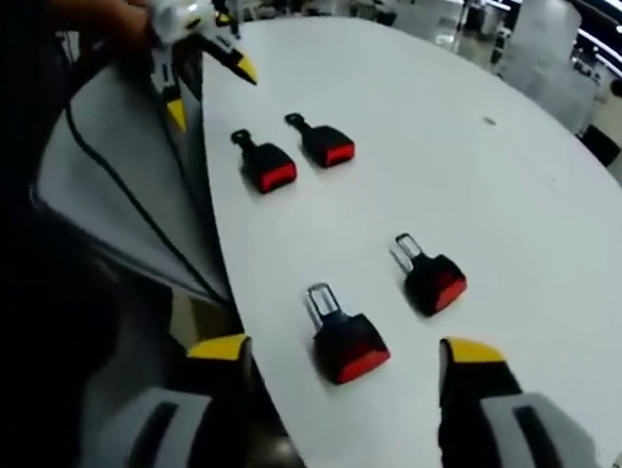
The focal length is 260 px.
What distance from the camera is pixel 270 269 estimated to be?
252 mm

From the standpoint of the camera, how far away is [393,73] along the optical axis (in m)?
0.59

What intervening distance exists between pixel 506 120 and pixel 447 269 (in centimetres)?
57.9

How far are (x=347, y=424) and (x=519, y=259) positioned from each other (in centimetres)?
28.3

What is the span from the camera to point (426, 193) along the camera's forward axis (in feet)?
1.04

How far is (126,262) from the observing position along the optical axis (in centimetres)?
16.2

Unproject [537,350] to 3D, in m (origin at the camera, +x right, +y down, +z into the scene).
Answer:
(0.252, 0.136, 0.186)

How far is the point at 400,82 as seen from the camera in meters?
0.55

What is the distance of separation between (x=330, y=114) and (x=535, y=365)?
0.48m

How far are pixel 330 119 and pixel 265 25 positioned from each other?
1.19 m

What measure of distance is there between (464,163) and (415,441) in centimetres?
39.4

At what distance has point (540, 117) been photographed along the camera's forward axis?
0.57m

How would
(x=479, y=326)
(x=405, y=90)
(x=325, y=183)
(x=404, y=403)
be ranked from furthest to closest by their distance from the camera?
(x=405, y=90) > (x=325, y=183) > (x=479, y=326) > (x=404, y=403)

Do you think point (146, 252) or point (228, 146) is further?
point (228, 146)

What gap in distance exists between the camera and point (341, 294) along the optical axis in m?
0.24

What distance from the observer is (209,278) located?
251 millimetres

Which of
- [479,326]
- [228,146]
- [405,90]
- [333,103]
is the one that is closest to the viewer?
[479,326]

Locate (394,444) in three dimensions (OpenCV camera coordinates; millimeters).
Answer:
(64, 176, 156)

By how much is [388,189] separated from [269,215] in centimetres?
15.2

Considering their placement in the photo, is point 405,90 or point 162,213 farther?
point 405,90

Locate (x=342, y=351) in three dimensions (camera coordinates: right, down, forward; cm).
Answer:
(2.2, 8.8, 17.9)

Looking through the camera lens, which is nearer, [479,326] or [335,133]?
[479,326]

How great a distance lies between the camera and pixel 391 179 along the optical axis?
330mm
